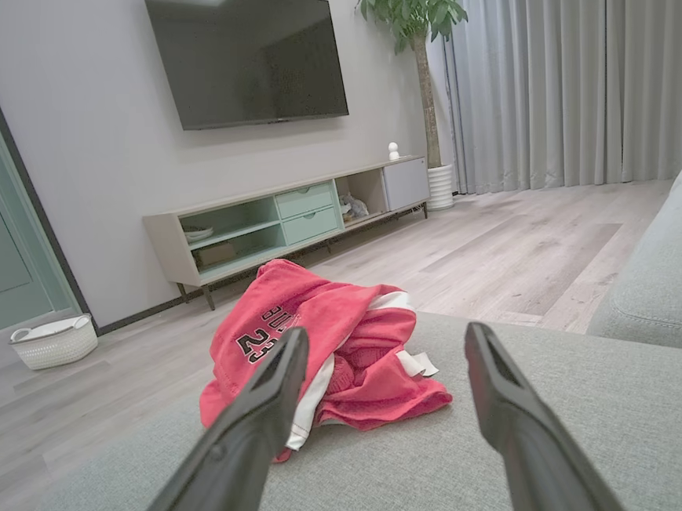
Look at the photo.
<question>depth of the TV cabinet
(in m)</question>
<answer>2.22 m.</answer>
<question>Estimate the white basket's real width, not how big it looks in the image. (in m)</question>
<answer>0.19 m.</answer>
